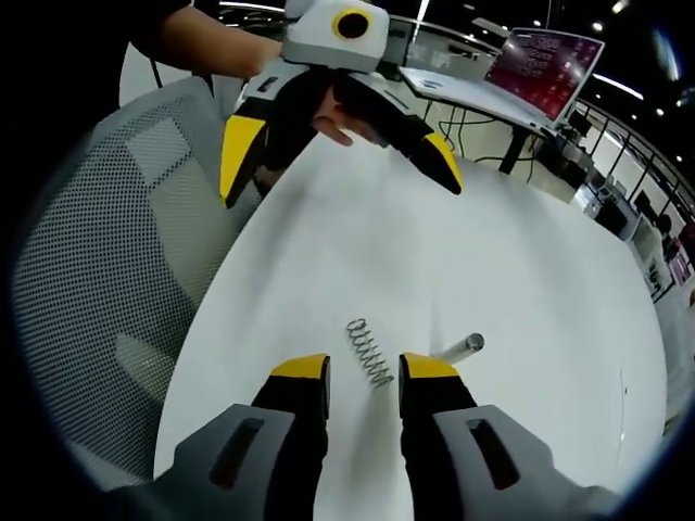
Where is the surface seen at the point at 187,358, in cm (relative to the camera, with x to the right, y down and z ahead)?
(-13.2, 8.0, 12.9)

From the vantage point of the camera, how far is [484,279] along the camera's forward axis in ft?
0.711

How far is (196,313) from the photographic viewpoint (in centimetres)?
17.1

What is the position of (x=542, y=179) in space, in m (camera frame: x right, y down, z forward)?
(3.046, -1.266, 2.737)

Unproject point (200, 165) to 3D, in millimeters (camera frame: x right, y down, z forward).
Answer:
(-153, -88, 173)

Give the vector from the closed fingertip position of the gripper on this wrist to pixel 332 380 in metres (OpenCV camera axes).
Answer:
(-0.021, 0.024, 0.017)

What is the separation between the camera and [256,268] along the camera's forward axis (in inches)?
7.57

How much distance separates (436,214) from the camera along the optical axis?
10.84 inches

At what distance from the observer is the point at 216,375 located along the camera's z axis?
128 mm

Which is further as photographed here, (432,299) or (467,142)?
(467,142)

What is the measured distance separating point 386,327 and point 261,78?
20.6 cm

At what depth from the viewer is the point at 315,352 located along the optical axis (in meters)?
0.154

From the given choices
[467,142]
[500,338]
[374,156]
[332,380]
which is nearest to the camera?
[332,380]

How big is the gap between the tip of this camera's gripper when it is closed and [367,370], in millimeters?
31

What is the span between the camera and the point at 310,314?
0.173m

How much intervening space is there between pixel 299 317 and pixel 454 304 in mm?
135

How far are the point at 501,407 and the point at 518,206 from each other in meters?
0.340

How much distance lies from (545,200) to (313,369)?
22.45 inches

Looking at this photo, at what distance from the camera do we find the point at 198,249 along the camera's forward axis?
0.179 meters

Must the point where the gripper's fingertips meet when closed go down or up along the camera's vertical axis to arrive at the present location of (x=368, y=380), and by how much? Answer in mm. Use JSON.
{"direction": "down", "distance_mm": 25}

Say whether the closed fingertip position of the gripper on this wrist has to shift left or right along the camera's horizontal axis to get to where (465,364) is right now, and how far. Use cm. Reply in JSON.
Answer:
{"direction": "right", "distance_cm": 8.3}

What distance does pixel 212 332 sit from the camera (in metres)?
0.148

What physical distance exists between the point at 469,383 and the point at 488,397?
23mm

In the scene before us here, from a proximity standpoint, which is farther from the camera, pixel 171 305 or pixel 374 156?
pixel 374 156

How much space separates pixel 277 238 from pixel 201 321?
10.9cm

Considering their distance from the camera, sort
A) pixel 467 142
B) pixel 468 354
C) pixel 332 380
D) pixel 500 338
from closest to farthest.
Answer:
pixel 468 354
pixel 332 380
pixel 500 338
pixel 467 142

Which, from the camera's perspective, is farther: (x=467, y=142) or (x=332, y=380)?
(x=467, y=142)
